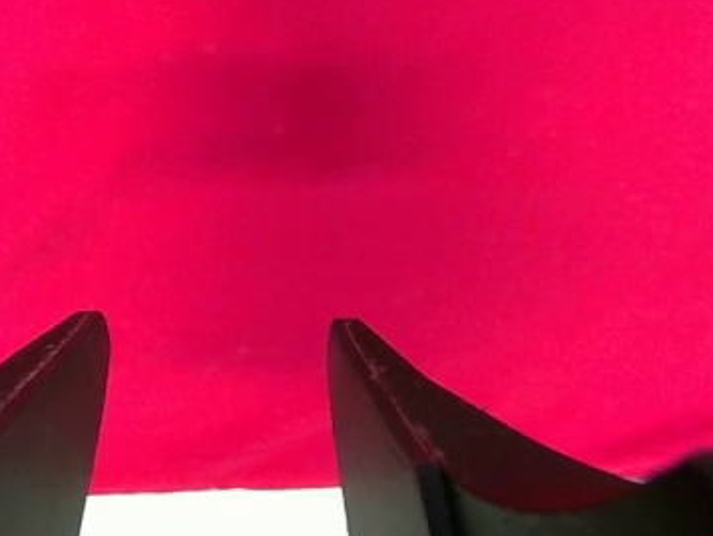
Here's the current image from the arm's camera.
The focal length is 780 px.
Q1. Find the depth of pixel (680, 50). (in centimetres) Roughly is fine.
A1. Depth: 21 centimetres.

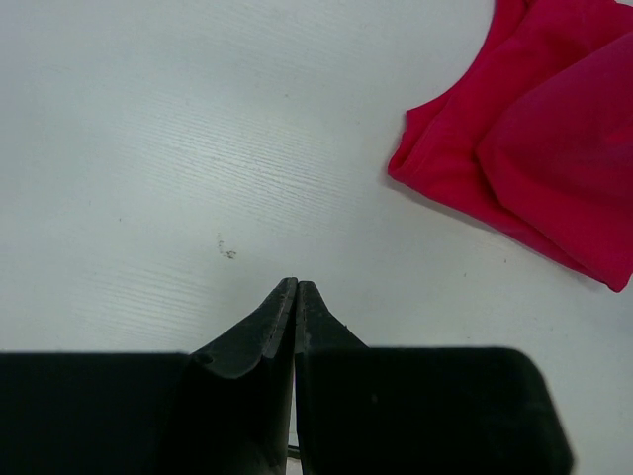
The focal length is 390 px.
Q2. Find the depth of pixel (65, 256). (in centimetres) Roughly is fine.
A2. Depth: 28 centimetres.

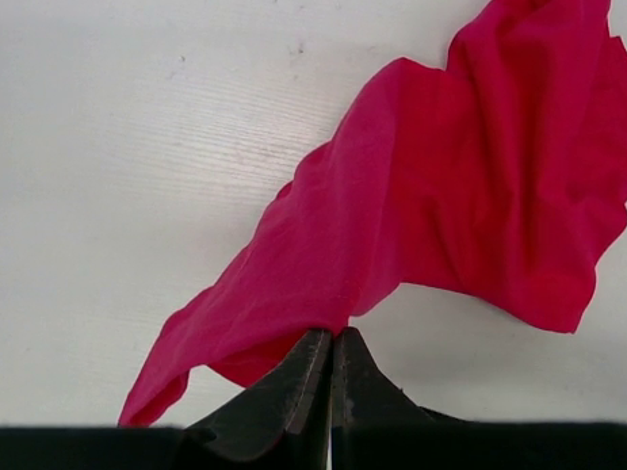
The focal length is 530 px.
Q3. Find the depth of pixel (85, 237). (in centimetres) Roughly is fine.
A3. Depth: 46 centimetres.

